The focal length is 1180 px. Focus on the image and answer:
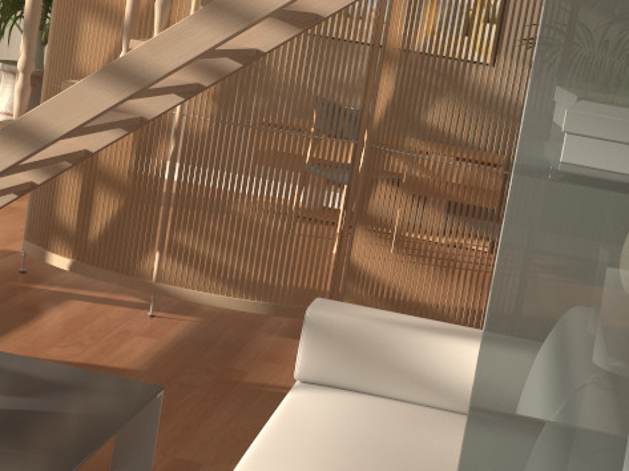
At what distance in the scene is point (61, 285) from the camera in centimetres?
524

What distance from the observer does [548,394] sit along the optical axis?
3.28ft

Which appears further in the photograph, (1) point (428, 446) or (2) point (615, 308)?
(1) point (428, 446)

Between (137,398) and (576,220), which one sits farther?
(137,398)

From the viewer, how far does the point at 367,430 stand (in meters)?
2.88

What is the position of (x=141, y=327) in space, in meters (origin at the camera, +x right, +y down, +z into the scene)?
(-0.70, 0.37, 4.80)

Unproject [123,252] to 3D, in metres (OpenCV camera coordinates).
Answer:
(-0.80, 0.07, 4.98)

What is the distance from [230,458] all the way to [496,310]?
2.73 m

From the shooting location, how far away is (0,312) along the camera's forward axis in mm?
4714

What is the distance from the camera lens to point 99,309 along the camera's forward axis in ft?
16.3

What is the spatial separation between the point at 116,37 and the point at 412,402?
238 cm

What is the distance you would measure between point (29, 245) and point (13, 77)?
2270mm

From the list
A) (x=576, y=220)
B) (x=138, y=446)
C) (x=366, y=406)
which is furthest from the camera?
(x=138, y=446)

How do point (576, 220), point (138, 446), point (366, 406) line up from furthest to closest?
point (138, 446) > point (366, 406) > point (576, 220)

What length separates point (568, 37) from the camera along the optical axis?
0.95 m

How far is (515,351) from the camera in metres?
1.00

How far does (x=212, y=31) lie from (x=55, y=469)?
1526mm

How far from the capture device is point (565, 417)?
3.28 feet

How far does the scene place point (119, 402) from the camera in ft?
10.1

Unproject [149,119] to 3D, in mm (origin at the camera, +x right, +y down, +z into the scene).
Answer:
(-651, -461, 4666)

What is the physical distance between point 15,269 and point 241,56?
1713 mm

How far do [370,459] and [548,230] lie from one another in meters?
1.79

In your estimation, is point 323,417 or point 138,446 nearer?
point 323,417
